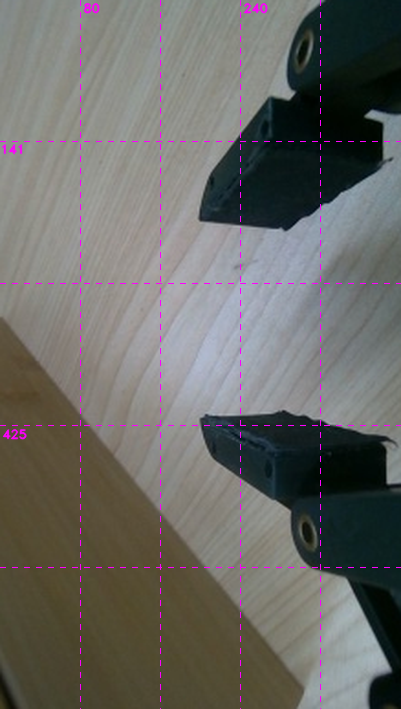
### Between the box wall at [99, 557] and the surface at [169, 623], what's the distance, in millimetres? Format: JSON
{"answer_mm": 31}

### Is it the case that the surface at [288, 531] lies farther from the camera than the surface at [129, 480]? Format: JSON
{"answer": false}

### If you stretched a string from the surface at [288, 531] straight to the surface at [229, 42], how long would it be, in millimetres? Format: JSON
{"answer_mm": 172}

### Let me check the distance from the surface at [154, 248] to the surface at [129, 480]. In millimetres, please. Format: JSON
{"answer_mm": 100}

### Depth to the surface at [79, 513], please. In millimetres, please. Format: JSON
{"answer_mm": 148}

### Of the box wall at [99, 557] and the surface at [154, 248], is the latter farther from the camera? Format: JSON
{"answer": true}

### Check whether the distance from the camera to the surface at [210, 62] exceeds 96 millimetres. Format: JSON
{"answer": true}

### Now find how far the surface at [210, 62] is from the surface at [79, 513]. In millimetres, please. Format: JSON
{"answer_mm": 174}

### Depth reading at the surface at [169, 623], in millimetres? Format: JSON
{"answer_mm": 129}

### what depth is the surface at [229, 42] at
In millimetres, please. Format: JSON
{"answer_mm": 141}

